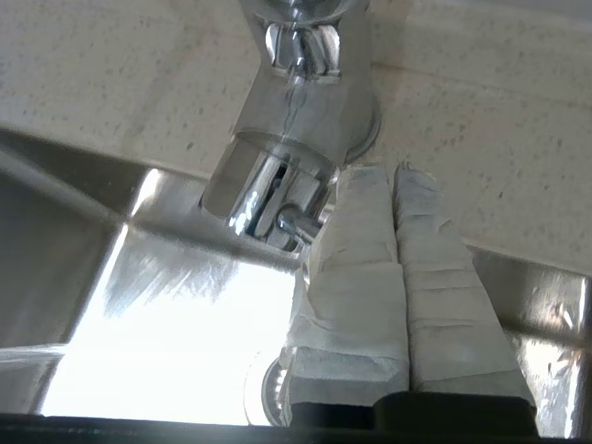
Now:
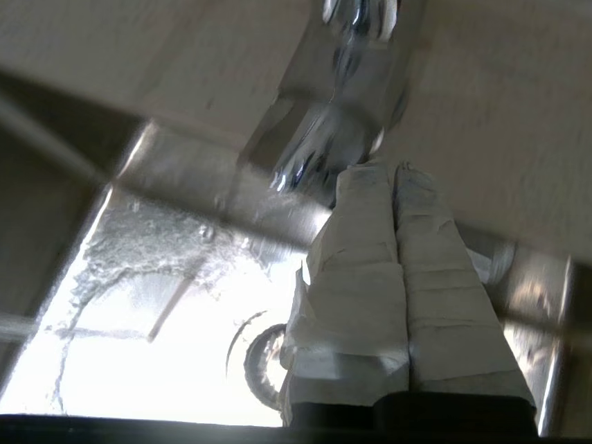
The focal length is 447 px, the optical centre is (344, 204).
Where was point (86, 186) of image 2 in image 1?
[102, 226]
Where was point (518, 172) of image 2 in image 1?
[497, 187]
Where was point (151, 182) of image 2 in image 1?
[160, 220]
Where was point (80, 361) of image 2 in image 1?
[106, 395]
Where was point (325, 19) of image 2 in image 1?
[272, 61]
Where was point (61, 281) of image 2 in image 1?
[85, 318]
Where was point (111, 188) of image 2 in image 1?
[126, 226]
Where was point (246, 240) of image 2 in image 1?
[255, 269]
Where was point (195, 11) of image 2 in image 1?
[174, 58]
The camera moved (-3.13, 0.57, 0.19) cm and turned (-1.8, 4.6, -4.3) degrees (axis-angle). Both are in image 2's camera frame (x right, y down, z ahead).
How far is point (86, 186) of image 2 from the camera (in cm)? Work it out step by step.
Same point in image 1: (102, 226)
Lens distortion: small
Without the rotation = (102, 226) rotated by (1.8, -4.6, 4.3) degrees = (53, 192)
Disparity in x = 53 - 86 = -33 px
Pixels from centre = 53 - 344 = -291 px
Depth = (focal length · move right - pixels from centre · move ahead) / disparity = (447 · (-3.13) - (-291) · 0.19) / (-33) = (-1399.11 - (-55.29)) / (-33) = -1343.82 / (-33) = 40.7 cm
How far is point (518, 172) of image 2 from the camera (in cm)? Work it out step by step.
Same point in image 1: (497, 187)
Lens distortion: small
Without the rotation = (497, 187) rotated by (1.8, -4.6, 4.3) degrees = (459, 183)
Disparity in x = 459 - 518 = -59 px
Pixels from centre = 459 - 344 = 115 px
Depth = (focal length · move right - pixels from centre · move ahead) / disparity = (447 · (-3.13) - 115 · 0.19) / (-59) = (-1399.11 - 21.85) / (-59) = -1420.96 / (-59) = 24.1 cm
